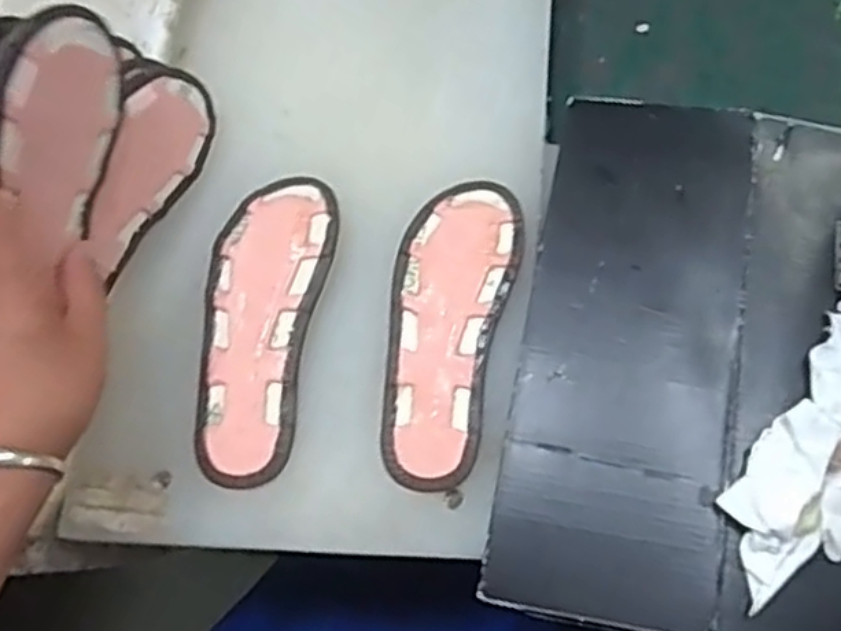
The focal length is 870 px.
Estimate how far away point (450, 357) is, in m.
0.480
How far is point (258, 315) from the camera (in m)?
0.479
